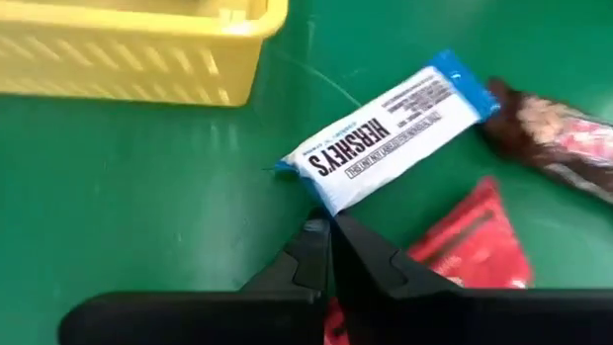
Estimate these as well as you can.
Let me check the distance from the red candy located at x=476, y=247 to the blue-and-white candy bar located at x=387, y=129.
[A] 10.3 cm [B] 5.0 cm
B

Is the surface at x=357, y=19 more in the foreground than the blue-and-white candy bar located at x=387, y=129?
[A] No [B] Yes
A

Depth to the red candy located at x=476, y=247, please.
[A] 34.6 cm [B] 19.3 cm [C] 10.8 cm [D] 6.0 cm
C

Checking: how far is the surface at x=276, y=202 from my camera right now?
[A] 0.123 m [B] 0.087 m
A

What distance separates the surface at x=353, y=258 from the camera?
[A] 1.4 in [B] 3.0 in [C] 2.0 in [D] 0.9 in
B

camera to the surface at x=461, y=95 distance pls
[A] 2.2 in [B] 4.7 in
B

